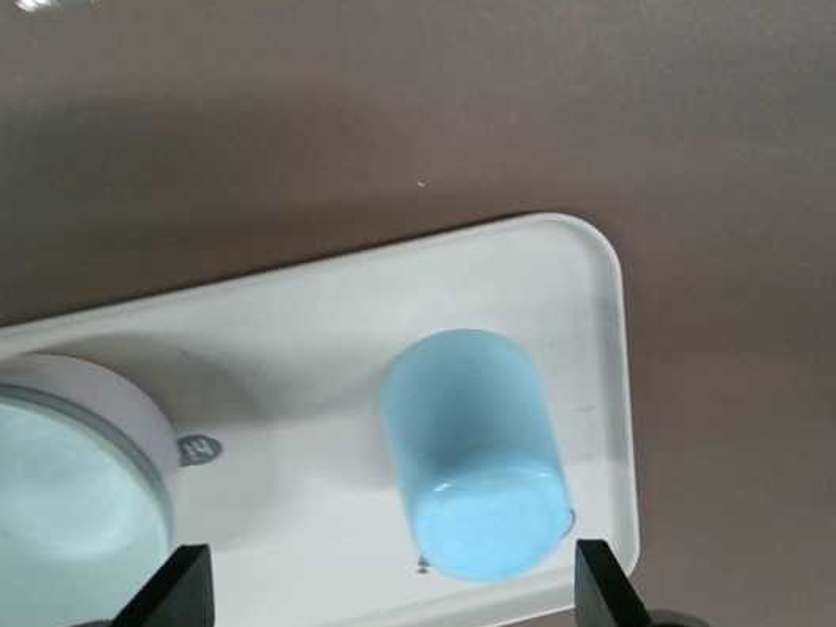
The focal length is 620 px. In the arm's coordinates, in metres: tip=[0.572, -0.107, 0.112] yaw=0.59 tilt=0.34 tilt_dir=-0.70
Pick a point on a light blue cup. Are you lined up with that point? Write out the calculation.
Light blue cup: at (464, 407)
Spot straight below the gripper: (384, 354)
Offset right in the picture ≈ 0.028 m
Offset up in the picture ≈ 0.004 m
Picture right, in the arm's axes = (cos(yaw), sin(yaw)) = (cos(0.59), sin(0.59)) = (0.831, 0.556)
Picture up, in the arm's axes = (-sin(yaw), cos(yaw)) = (-0.556, 0.831)
Move = offset right * picture right + offset up * picture up = 0.028 * (0.831, 0.556) + 0.004 * (-0.556, 0.831) = (0.021, 0.019) m
Goal = tip + move = (0.572, -0.107) + (0.021, 0.019) = (0.593, -0.088) m
Length of the move = sqrt(0.021^2 + 0.019^2) = 0.028 m
Lined up (within 0.02 m)? 0.028 >= 0.02, so no
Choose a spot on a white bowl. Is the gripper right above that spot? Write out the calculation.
White bowl: at (53, 456)
Spot straight below the gripper: (384, 354)
Offset right in the picture ≈ -0.139 m
Offset up in the picture ≈ -0.028 m
Picture right, in the arm's axes = (cos(yaw), sin(yaw)) = (cos(0.59), sin(0.59)) = (0.831, 0.556)
Picture up, in the arm's axes = (-sin(yaw), cos(yaw)) = (-0.556, 0.831)
Move = offset right * picture right + offset up * picture up = -0.139 * (0.831, 0.556) + (-0.028) * (-0.556, 0.831) = (-0.100, -0.101) m
Goal = tip + move = (0.572, -0.107) + (-0.100, -0.101) = (0.472, -0.208) m
Length of the move = sqrt((-0.100)^2 + (-0.101)^2) = 0.142 m
Lined up (within 0.02 m)? 0.142 >= 0.02, so no
